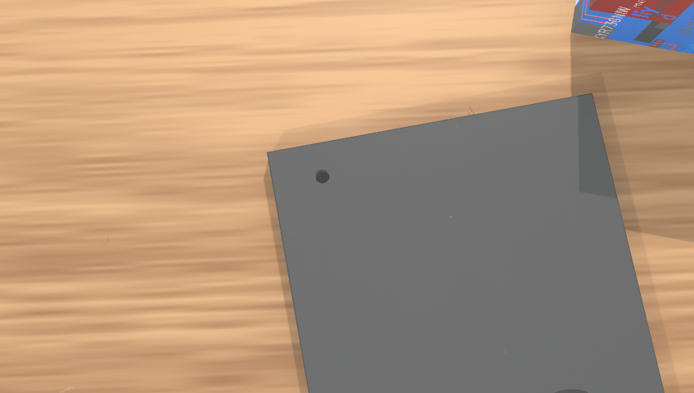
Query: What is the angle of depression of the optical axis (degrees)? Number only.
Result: 81
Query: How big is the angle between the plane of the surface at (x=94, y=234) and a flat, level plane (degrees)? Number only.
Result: 0
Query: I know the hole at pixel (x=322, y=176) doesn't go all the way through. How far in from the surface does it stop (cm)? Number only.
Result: 0.4
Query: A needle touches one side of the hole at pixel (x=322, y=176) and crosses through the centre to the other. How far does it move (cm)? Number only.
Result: 0.5
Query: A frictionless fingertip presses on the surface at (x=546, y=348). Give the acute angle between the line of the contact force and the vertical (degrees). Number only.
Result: 0
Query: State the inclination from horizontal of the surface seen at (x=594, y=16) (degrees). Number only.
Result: 90
